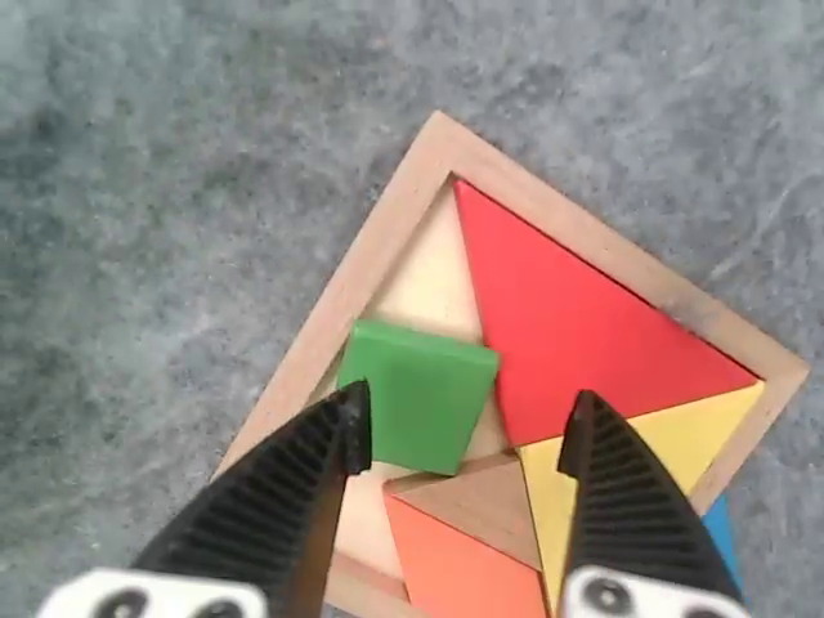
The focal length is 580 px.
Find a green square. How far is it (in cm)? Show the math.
Position in the image: (420, 392)
Edge pixels: (338, 380), (479, 417)
Apparent size = sqrt((479 - 338)^2 + (417 - 380)^2) = 146 px
True size: about 3.6 cm
Depth = focal length * true size / apparent size = 580 * 3.6 / 146 = 14.3 cm
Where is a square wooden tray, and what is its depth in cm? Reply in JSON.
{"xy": [374, 238], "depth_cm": 13.8}
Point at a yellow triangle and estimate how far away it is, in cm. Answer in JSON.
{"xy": [671, 444], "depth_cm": 15.4}
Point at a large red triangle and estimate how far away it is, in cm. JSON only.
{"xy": [581, 321], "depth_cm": 14.4}
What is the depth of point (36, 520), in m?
0.149
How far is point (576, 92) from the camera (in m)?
0.143
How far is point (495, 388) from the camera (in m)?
0.149
